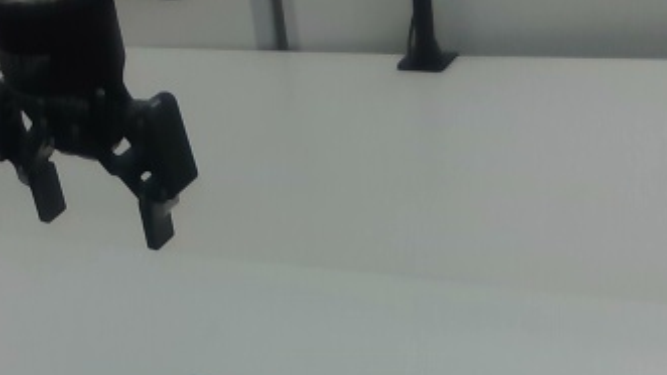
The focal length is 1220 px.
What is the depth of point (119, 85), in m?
0.72
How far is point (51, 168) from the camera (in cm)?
80.8
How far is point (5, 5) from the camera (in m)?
0.69
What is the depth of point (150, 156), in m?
0.72
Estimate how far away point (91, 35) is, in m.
0.69
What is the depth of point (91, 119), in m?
0.73
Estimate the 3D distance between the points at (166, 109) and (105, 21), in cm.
6.0
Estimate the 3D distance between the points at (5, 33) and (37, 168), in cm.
12.4
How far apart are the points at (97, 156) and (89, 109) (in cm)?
2.8
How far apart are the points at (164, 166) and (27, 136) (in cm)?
10.3
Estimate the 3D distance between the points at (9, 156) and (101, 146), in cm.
9.7
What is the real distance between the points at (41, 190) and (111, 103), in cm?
11.1
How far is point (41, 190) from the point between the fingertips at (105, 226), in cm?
4.9
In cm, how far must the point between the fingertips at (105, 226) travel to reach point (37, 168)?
5.8
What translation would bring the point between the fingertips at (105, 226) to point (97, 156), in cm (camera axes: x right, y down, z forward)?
0.2, -3.7, -6.3
